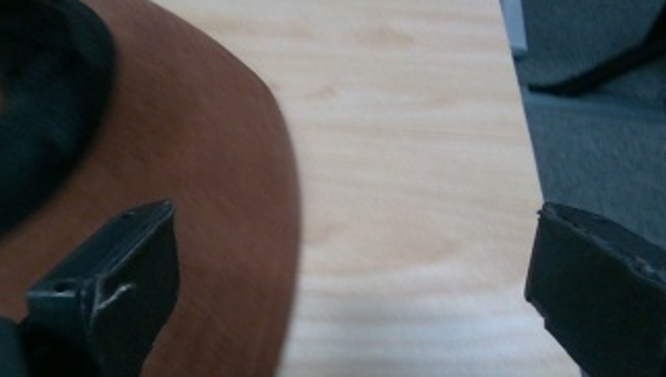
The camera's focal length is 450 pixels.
distant one of the brim located at 223,196, pixel 217,334: The brim located at 223,196.
farthest of pixel 100,320 and pixel 607,155: Pixel 607,155.
camera range to pixel 627,153: 1.135 m.
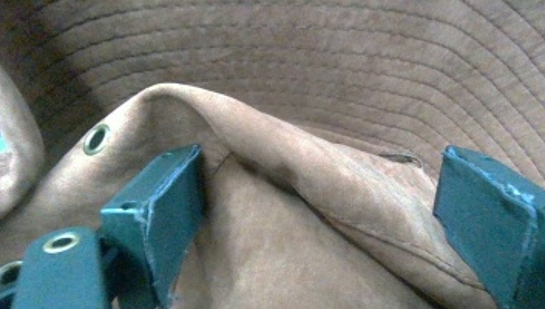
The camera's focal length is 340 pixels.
distant one of the metal eyelet located at 98,138, pixel 521,280: The metal eyelet located at 98,138.
camera range to pixel 50,244: 0.064 m.
